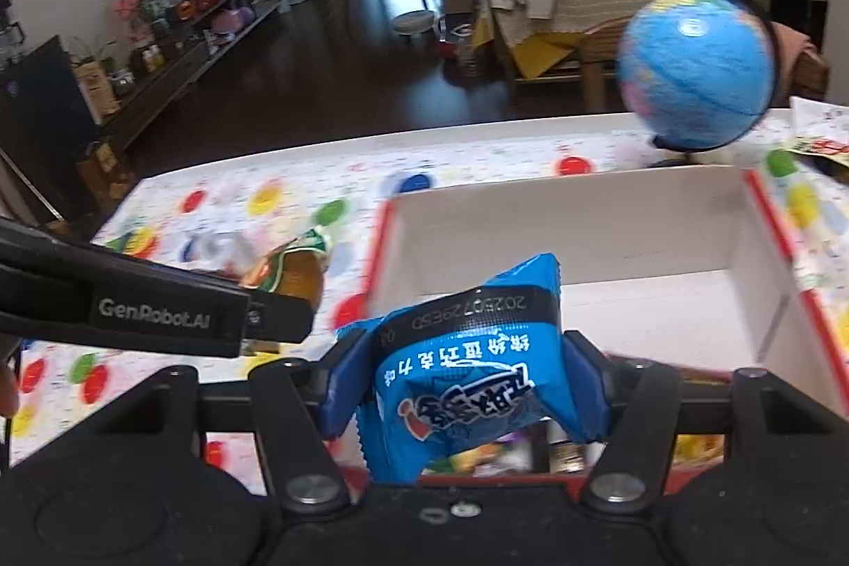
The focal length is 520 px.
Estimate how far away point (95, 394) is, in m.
0.403
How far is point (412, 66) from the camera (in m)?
2.721
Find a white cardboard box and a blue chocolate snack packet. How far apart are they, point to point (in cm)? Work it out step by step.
White cardboard box: at (673, 264), depth ≈ 41.0 cm
Blue chocolate snack packet: at (468, 368), depth ≈ 11.7 cm
Difference across the image ≈ 17.2 cm
Depth difference = 41.0 - 11.7 = 29.3 cm
Total distance = √(difference across the image² + depth difference²) = √(17.2² + 29.3²) = 34.0 cm
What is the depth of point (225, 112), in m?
2.709
